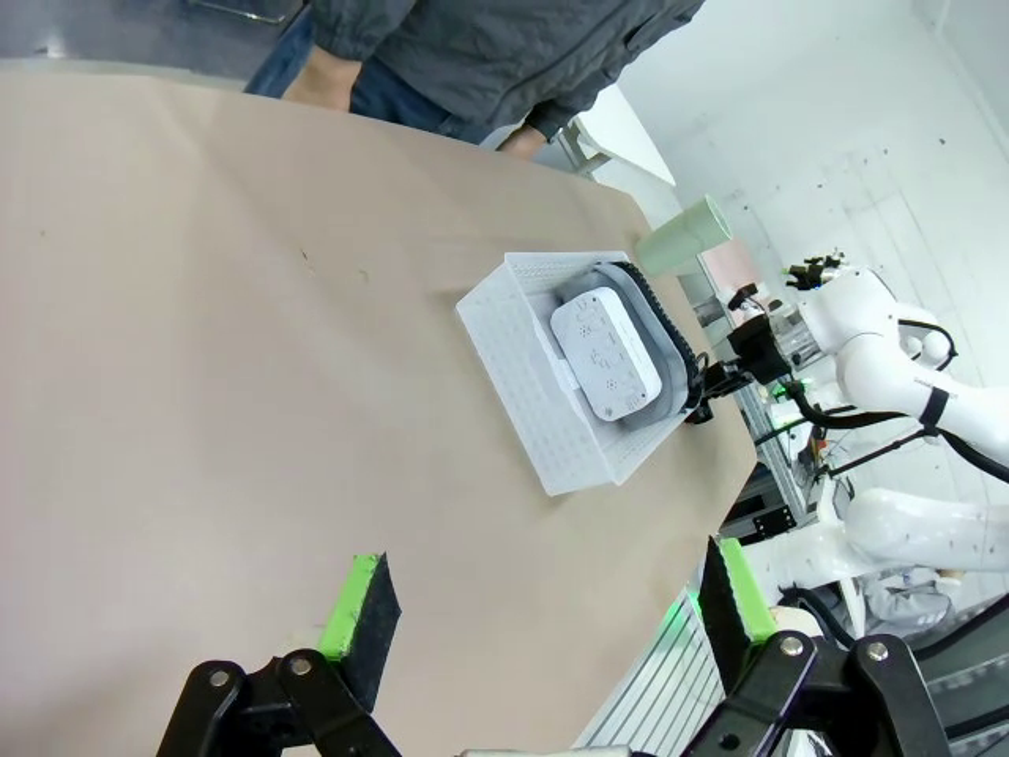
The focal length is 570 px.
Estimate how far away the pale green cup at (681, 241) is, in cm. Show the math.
True span ≈ 8.2 cm
Endpoints: (667, 220), (694, 260)
Apparent span = sqrt((694 - 667)^2 + (260 - 220)^2) = 48 px
Distance = focal length * true span / apparent span = 570 * 8.2 / 48 = 97.4 cm
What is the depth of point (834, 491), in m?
2.65
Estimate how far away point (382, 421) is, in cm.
39.6
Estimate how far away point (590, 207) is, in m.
0.88
